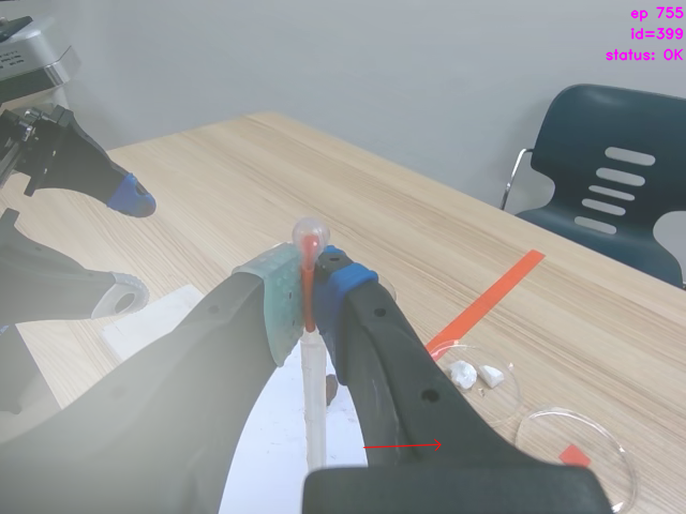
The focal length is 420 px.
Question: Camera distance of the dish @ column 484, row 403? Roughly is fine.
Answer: 15 inches.

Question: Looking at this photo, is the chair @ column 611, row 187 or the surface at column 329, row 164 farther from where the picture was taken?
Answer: The chair @ column 611, row 187.

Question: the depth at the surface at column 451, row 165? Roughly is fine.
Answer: 49 inches.

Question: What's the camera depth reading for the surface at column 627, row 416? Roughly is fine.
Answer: 15 inches.

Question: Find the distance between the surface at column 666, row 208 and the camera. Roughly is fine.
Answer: 40 inches.

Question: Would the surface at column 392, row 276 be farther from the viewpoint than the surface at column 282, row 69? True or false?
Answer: False.

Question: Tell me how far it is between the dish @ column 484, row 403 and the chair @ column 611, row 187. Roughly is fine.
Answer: 36 inches.

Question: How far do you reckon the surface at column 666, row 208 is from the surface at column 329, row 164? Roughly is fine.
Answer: 33 inches.

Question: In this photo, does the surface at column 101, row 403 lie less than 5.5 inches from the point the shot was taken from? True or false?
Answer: True.

